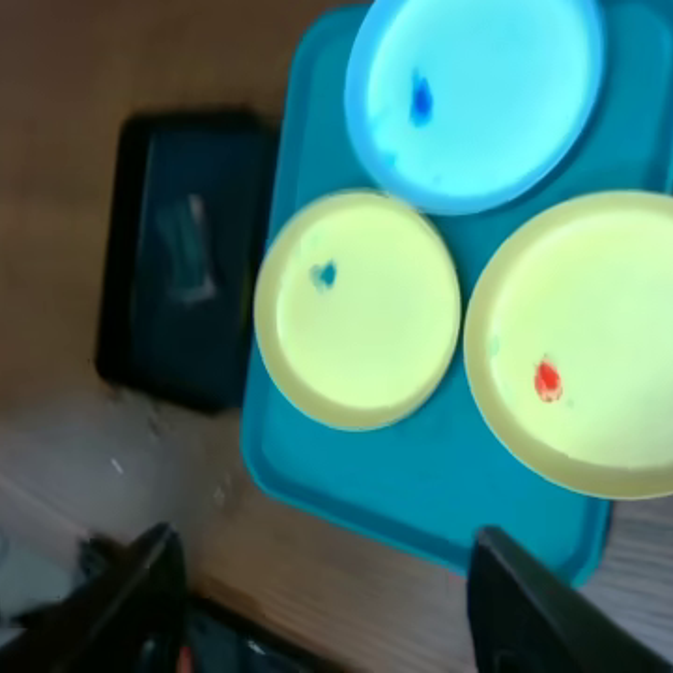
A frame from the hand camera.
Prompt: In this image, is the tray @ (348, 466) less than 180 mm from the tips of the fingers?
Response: nope

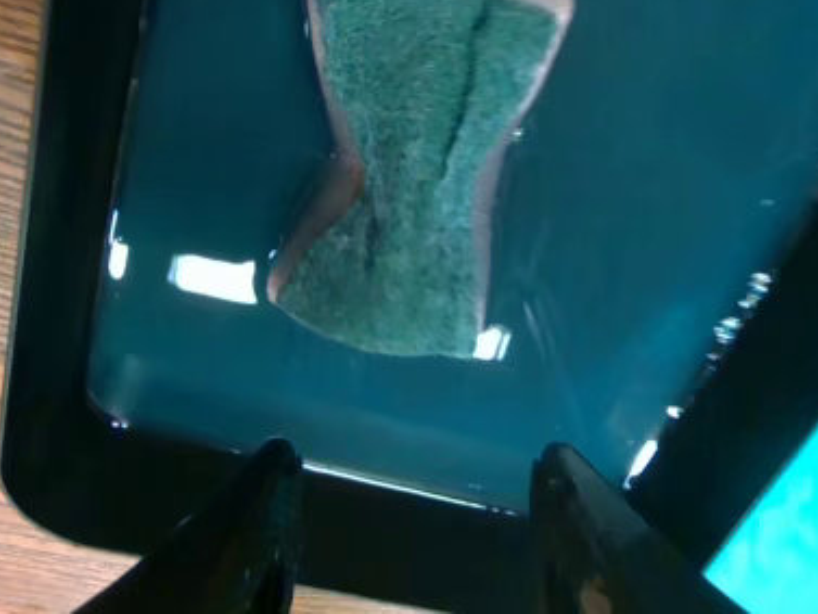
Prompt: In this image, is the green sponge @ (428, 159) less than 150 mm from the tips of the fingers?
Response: yep

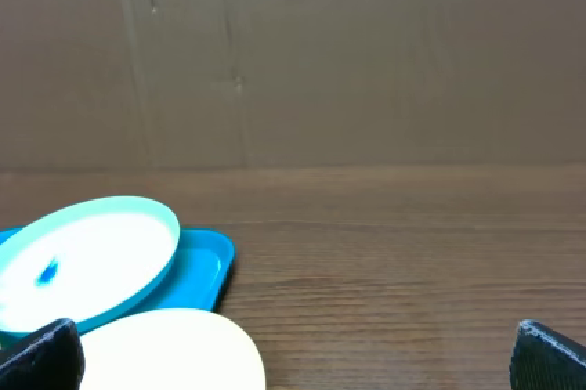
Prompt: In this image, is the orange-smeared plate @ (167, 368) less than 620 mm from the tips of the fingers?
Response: yep

